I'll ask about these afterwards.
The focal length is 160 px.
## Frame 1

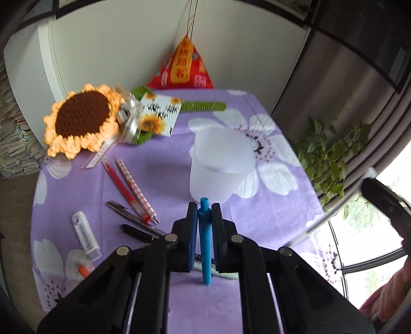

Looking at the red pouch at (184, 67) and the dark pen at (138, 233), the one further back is the red pouch.
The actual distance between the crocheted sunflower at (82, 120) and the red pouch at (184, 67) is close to 0.324 meters.
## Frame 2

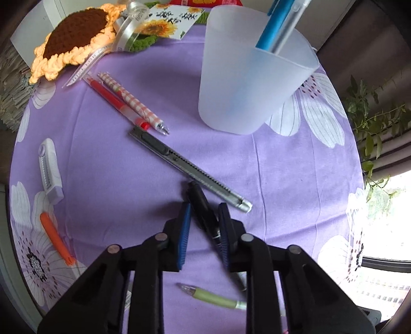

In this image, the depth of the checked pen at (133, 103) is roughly 0.133 meters.
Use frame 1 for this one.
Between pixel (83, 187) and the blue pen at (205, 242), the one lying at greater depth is pixel (83, 187).
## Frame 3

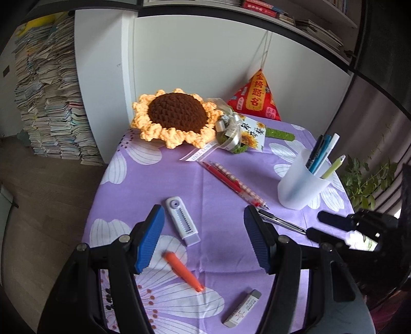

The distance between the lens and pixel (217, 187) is 0.272 meters.
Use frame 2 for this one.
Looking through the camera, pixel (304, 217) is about 0.135 meters away.
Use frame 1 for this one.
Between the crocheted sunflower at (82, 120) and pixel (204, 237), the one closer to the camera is pixel (204, 237).
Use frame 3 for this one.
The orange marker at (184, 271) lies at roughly 0.167 meters from the camera.
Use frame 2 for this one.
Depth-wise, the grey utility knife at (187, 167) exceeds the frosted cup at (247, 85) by 0.050 meters.
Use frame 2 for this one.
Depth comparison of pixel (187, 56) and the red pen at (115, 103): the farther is pixel (187, 56).
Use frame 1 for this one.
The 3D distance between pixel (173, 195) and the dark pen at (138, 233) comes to 0.078 meters.
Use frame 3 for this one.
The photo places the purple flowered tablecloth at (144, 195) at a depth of 0.239 meters.
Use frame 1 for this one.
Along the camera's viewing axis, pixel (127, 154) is 0.257 meters out.
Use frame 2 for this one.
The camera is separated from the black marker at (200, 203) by 0.121 meters.
